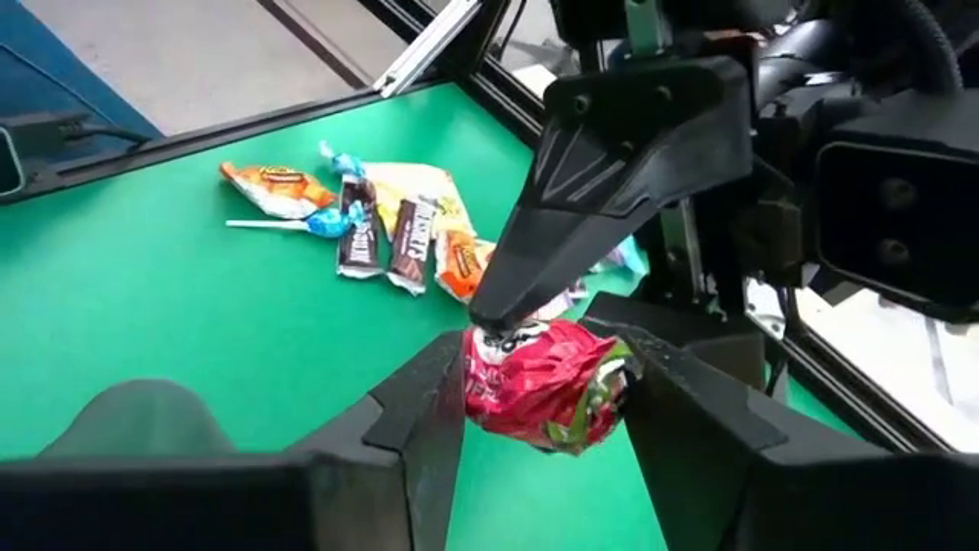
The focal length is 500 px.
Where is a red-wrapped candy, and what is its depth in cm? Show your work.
Position in the image: (539, 381)
Opposite edges: (521, 439), (562, 319)
Span in the image = √((562 - 521)² + (439 - 319)²) = 127 px
Actual span ≈ 2.6 cm
Distance from the camera = focal length · actual span / span in the image = 500 · 2.6 / 127 = 10.2 cm
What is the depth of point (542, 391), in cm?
9.3
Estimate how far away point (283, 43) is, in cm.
183.0
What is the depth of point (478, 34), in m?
0.527
